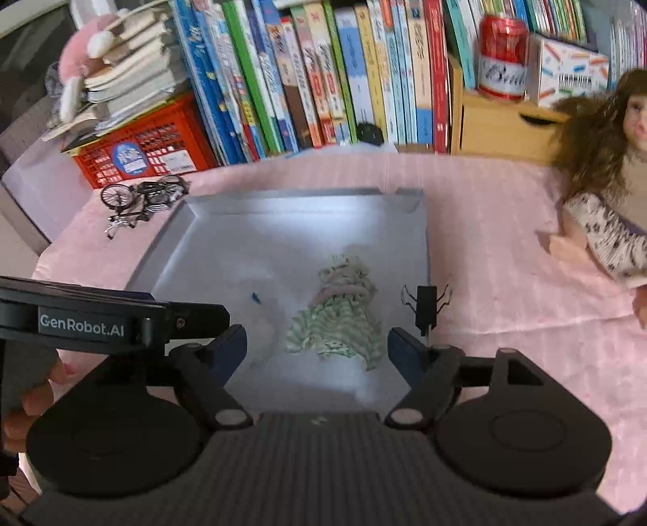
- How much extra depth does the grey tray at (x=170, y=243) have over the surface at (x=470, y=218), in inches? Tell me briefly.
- Just about 2.0 inches.
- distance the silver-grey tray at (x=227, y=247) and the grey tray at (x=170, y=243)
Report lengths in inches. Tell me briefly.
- 3.2 inches or so.
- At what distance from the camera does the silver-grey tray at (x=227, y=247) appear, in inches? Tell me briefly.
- The depth is 13.3 inches.
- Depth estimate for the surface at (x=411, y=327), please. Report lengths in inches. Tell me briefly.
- Estimated at 9.2 inches.
